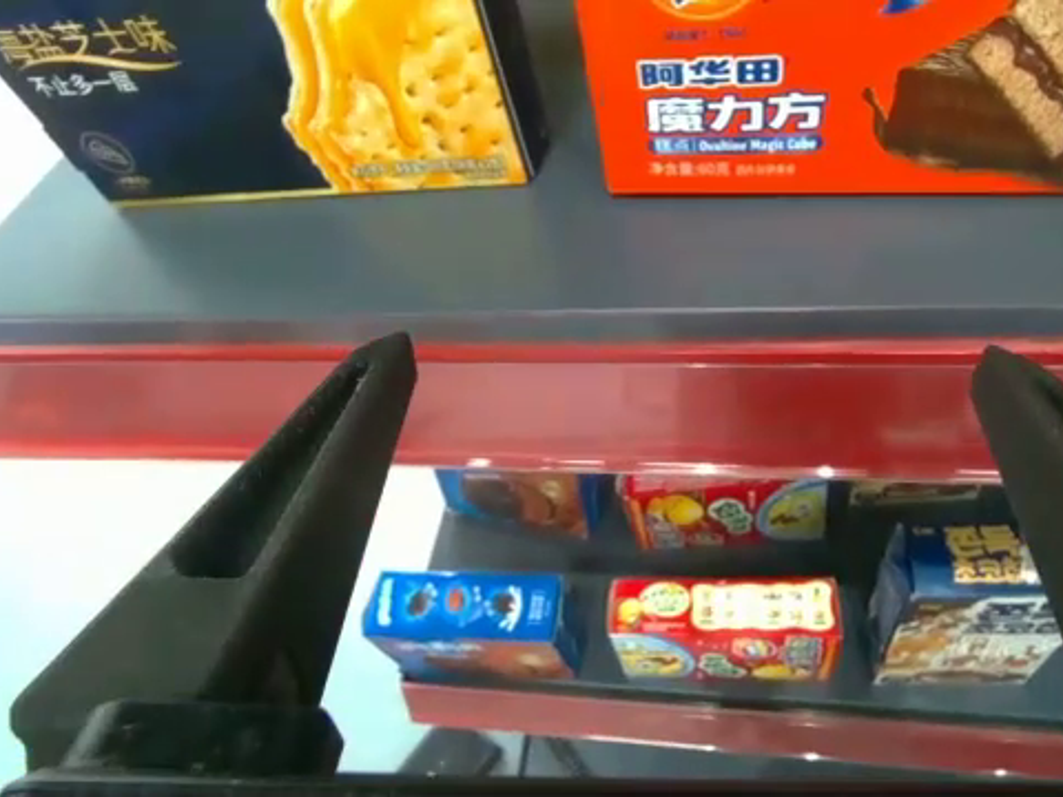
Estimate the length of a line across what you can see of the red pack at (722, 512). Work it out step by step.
Actual size ≈ 14.7 cm
Edges: (627, 512), (824, 512)
Size in pixels = 824 - 627 = 197 px
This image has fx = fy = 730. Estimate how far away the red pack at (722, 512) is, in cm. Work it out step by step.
Depth = focal length · actual size / size in pixels = 730 · 14.7 / 197 = 54.5 cm
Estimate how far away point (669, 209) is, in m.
0.23
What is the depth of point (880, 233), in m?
0.21
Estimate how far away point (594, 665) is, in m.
0.52
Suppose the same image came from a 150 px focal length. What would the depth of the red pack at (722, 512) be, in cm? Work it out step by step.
Depth = focal length · actual size / size in pixels = 150 · 14.7 / 197 = 11.2 cm
